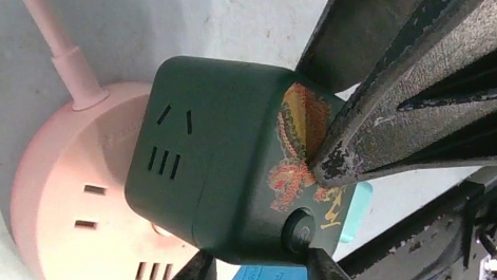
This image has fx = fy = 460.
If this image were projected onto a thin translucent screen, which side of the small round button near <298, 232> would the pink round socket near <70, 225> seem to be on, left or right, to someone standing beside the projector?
left
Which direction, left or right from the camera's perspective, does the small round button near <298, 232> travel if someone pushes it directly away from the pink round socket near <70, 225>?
right
